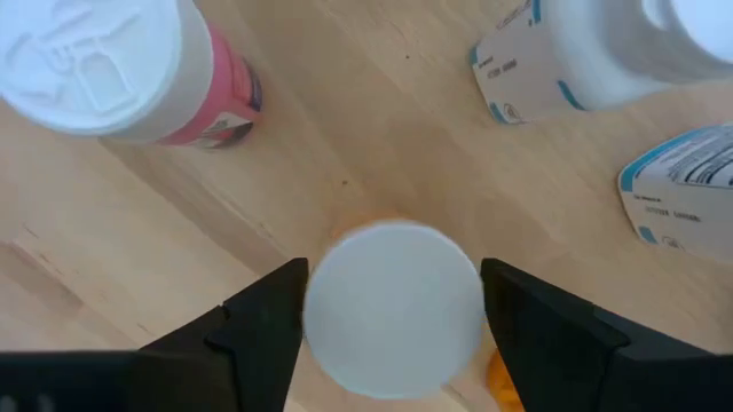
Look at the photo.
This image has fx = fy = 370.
- If this image were rotated 180 degrees, on which side of the pink-labelled bottle seen at (109, 57) would the white cap seen at (393, 300) be, right or left?
- Left
- Tapping the pink-labelled bottle seen at (109, 57) on its left side as the camera sees it: will that move the pink-labelled bottle seen at (109, 57) away from the white cap seen at (393, 300)?
- No
